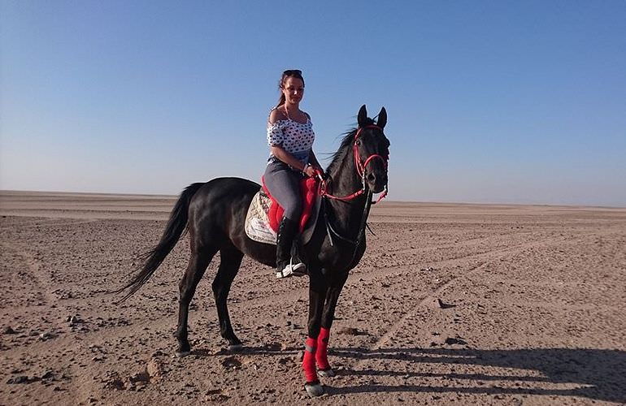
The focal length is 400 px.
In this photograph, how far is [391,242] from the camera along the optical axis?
16438 mm

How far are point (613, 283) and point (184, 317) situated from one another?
9.55 metres

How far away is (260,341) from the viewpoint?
19.3 feet

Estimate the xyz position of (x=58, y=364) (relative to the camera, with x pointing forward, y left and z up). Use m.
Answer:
(4.87, 3.12, -1.98)

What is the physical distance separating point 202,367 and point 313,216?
2.39 m

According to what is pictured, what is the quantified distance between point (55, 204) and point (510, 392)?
50807 mm

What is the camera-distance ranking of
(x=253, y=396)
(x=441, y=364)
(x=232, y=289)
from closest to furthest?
(x=253, y=396)
(x=441, y=364)
(x=232, y=289)

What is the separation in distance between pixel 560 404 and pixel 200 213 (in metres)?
4.98

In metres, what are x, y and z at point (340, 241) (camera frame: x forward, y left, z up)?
(4.60, -0.32, -0.45)

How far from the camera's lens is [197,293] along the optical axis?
8359mm

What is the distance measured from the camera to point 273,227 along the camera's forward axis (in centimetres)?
496

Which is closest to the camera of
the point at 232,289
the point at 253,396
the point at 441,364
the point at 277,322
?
the point at 253,396

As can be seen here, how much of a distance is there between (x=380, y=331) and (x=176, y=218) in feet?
12.0

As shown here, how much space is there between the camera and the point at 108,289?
27.9 ft

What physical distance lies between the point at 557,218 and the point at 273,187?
33.6 metres

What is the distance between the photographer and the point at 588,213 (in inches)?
1720

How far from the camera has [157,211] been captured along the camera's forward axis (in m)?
36.6

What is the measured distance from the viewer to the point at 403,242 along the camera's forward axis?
53.9 feet

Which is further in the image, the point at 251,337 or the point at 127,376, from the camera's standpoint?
the point at 251,337

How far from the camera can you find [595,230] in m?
20.8

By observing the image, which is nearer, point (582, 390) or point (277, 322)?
point (582, 390)

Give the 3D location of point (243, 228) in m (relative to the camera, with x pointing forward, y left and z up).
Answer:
(5.34, 0.94, -0.34)

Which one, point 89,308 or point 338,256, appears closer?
point 338,256
